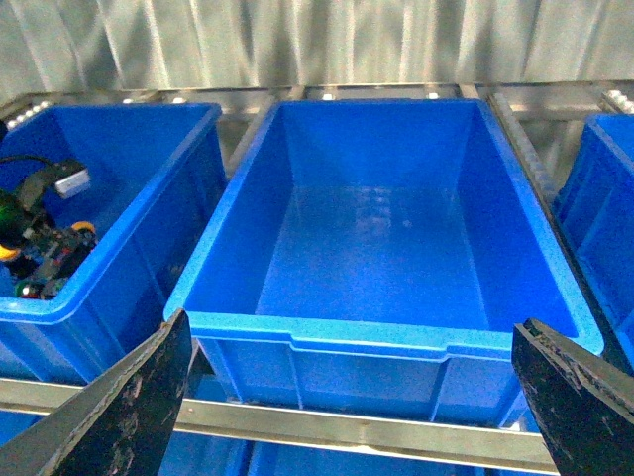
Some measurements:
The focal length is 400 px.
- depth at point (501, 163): 535 millimetres
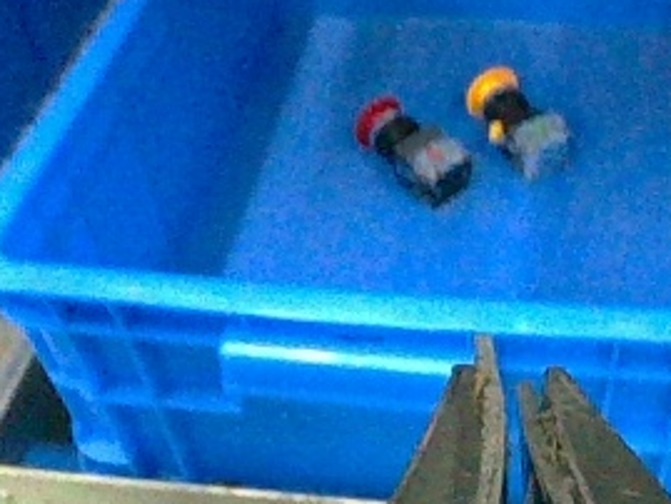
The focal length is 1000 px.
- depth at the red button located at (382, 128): 644 millimetres
